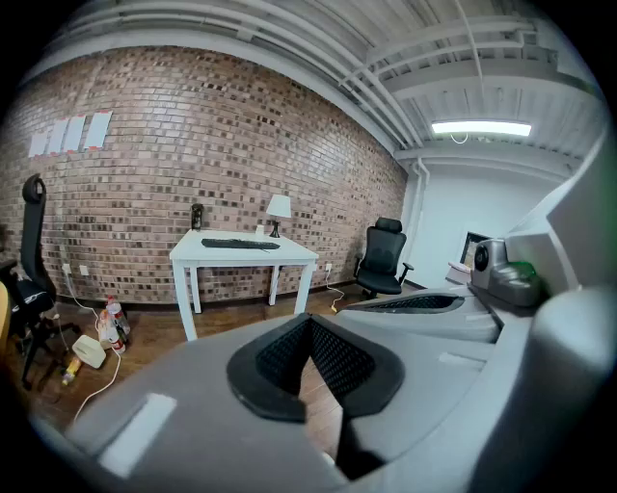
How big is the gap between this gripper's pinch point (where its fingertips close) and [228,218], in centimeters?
121.7

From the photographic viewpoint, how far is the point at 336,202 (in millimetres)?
1727

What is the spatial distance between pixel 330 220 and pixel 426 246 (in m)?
2.222

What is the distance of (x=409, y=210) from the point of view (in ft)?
9.278

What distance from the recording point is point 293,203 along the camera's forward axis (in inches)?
55.21

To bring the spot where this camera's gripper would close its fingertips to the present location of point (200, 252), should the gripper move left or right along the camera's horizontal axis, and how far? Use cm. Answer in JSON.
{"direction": "left", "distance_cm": 49.8}

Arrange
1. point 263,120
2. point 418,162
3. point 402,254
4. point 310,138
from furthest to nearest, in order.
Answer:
1. point 402,254
2. point 418,162
3. point 310,138
4. point 263,120

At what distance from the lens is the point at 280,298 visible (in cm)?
157.0

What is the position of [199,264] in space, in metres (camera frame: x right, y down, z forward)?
(-0.494, 0.094, 0.572)

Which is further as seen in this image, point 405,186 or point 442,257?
point 405,186

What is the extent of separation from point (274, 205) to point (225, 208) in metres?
0.402

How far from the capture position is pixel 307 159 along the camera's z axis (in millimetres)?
1355

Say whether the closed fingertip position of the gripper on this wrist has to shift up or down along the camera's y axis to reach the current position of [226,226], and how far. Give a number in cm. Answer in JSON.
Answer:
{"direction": "up", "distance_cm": 19.4}

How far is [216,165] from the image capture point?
36.85 inches

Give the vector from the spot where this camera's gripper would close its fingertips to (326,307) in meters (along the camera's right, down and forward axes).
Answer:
(0.211, 0.691, 1.492)

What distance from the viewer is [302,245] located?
159.1 cm

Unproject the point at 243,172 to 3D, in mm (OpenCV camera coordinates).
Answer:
(-525, -584, 1069)

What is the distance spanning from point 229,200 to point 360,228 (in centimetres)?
176.5

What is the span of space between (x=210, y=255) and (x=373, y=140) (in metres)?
2.546

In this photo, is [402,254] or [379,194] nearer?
[379,194]

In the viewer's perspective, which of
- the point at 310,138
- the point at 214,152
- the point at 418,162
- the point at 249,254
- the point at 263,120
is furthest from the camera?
the point at 418,162

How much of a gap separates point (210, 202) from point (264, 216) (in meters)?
0.468

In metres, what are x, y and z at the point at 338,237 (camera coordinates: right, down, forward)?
(0.414, -0.086, 1.895)

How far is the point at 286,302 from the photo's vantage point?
5.133 ft

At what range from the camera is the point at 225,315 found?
115.1 centimetres

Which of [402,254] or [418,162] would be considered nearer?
[418,162]

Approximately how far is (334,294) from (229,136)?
2.107m
